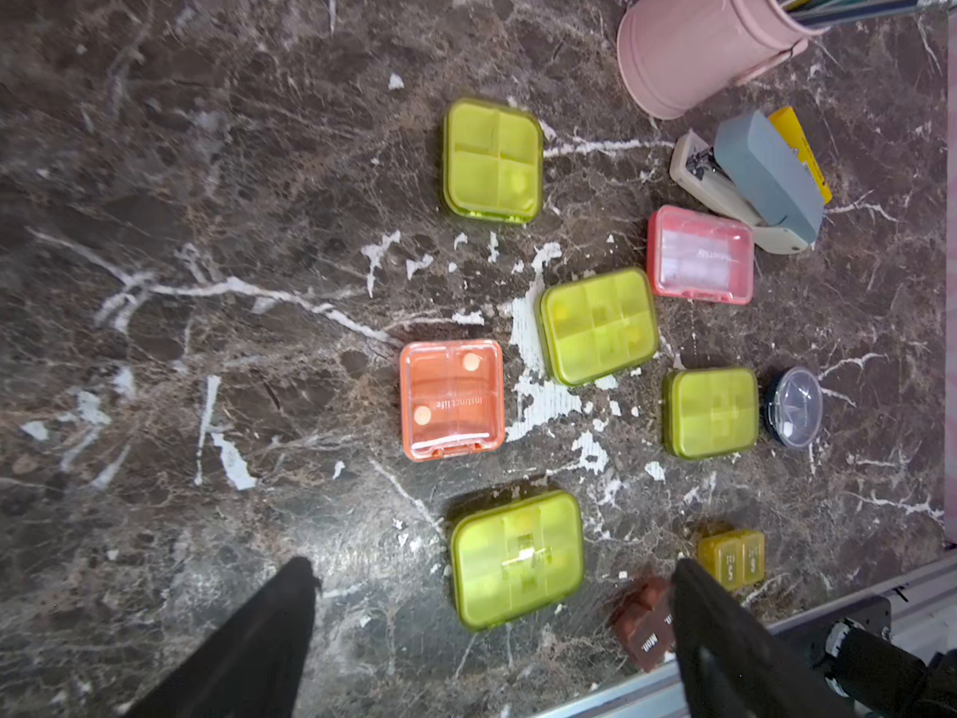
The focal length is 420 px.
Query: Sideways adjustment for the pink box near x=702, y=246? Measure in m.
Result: right: 0.177m
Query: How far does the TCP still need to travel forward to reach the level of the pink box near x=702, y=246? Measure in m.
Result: 0.283m
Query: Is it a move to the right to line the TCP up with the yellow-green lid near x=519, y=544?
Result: yes
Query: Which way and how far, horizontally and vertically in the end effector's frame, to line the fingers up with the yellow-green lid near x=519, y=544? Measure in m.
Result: right: 0.020m and down: 0.154m
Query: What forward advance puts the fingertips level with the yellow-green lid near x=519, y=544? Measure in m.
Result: 0.132m
